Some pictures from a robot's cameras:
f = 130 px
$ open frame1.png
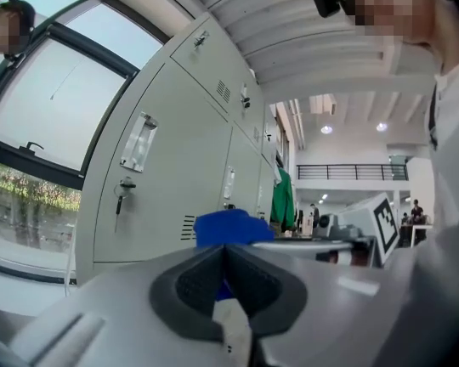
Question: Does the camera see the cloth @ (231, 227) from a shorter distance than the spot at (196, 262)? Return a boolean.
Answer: false

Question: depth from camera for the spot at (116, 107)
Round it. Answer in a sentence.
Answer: I'd estimate 15 centimeters.

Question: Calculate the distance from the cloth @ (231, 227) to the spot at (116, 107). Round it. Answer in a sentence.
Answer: That's roughly 26 centimeters.

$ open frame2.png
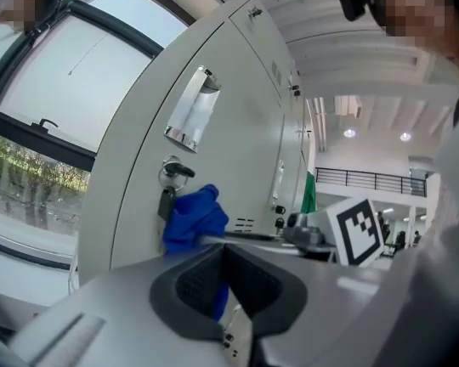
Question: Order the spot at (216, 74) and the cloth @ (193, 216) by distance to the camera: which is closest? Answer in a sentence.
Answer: Pretty sure it's the cloth @ (193, 216).

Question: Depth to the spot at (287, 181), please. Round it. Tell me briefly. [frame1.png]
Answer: Estimated at 154 centimeters.

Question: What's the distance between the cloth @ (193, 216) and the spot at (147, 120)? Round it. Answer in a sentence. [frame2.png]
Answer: It's about 10 centimeters.

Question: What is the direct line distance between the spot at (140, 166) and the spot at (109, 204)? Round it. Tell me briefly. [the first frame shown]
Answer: 9 centimeters

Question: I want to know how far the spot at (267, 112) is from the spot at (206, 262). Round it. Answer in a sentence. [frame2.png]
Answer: They're about 30 centimeters apart.

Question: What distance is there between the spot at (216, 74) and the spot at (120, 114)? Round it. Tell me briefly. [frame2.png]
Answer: Looks like 14 centimeters.

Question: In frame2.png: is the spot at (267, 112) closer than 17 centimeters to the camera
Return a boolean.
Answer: false

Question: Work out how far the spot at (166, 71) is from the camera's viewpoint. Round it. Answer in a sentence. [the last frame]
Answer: I'd say 10 centimeters.

